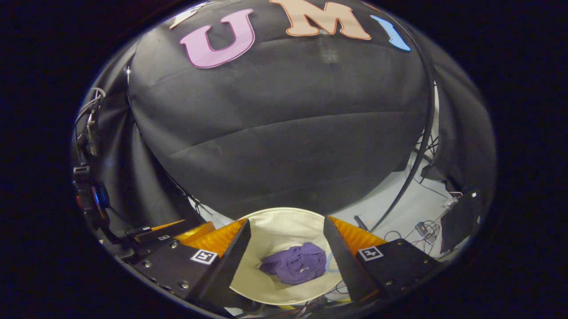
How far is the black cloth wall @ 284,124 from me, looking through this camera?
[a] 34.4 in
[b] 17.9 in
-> b
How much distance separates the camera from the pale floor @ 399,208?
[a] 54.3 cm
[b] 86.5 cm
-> b
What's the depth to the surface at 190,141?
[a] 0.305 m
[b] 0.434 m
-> b
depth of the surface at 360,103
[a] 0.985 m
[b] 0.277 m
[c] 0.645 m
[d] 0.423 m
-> d
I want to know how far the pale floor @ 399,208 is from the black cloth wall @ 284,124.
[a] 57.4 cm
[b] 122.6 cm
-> b
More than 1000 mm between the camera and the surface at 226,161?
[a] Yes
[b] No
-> b
